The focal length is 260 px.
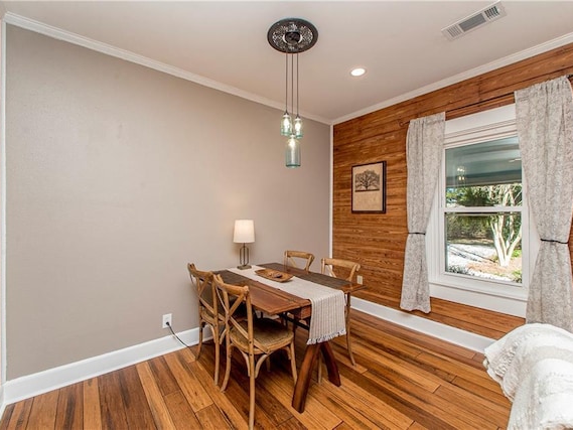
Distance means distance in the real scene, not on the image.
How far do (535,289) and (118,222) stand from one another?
347 centimetres

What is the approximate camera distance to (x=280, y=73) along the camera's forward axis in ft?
8.33

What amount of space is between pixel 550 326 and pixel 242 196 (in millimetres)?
2501

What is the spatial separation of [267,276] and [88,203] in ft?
5.16

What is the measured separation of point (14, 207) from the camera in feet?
5.80

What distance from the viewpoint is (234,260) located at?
2.85m

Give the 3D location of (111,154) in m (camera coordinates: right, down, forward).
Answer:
(-1.45, -0.50, 2.13)

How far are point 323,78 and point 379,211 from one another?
1.70 m

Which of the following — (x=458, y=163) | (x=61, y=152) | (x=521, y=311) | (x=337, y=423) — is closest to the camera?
(x=337, y=423)

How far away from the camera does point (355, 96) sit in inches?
121

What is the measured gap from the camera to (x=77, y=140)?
1988 mm

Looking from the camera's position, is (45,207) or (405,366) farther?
(405,366)

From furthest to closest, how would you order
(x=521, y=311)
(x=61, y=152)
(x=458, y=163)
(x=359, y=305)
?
1. (x=359, y=305)
2. (x=458, y=163)
3. (x=521, y=311)
4. (x=61, y=152)

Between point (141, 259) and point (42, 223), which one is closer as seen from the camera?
point (42, 223)

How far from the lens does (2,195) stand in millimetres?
1720

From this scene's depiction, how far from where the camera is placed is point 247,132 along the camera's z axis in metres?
2.95

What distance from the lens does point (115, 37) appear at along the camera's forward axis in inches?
78.7

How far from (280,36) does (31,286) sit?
2.57m

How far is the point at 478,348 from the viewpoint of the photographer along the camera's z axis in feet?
8.25

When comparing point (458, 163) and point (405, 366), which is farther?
point (458, 163)

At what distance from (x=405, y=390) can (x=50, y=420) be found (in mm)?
2368

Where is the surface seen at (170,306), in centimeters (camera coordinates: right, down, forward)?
(-109, 86, 242)

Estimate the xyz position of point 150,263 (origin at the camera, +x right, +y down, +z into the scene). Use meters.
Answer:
(-1.22, 0.43, 2.31)
